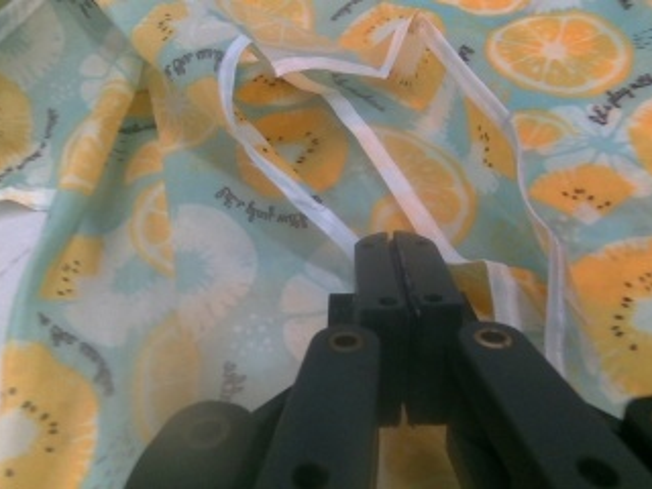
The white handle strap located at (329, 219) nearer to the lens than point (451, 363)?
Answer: No
